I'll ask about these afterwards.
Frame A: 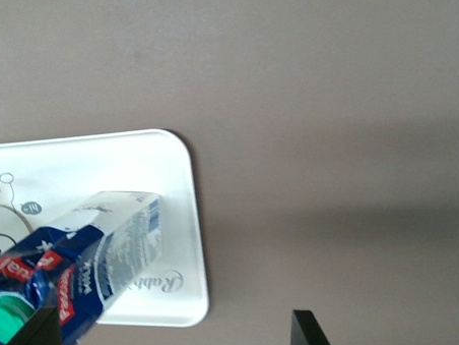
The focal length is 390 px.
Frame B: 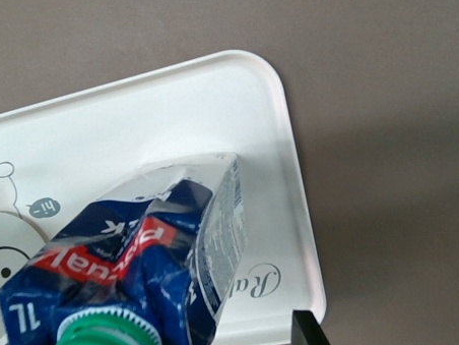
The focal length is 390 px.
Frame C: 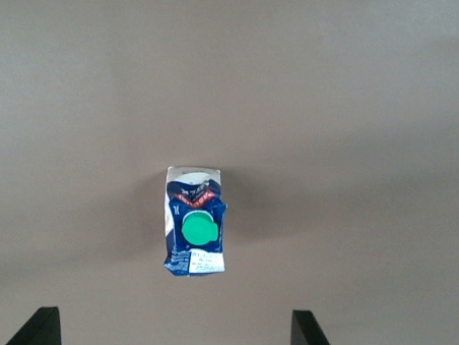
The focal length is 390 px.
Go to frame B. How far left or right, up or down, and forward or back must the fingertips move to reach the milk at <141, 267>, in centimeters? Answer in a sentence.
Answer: Move the gripper 0.7 cm to the left, 4.1 cm up and 5.0 cm back.
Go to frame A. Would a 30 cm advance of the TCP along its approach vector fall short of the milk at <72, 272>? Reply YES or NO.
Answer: NO
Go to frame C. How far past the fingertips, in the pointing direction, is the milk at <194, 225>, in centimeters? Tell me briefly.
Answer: About 22.7 cm.
